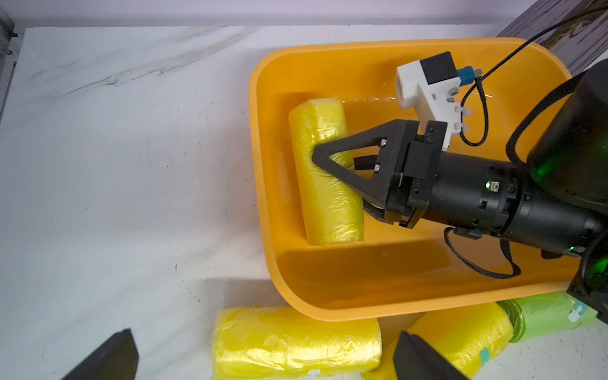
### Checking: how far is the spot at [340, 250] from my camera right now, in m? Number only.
0.283

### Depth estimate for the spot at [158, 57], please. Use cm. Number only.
33.4

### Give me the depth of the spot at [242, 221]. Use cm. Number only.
27.9

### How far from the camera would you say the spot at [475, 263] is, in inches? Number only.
11.9

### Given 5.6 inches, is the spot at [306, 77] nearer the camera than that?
no

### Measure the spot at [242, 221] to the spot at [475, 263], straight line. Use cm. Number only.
25.4

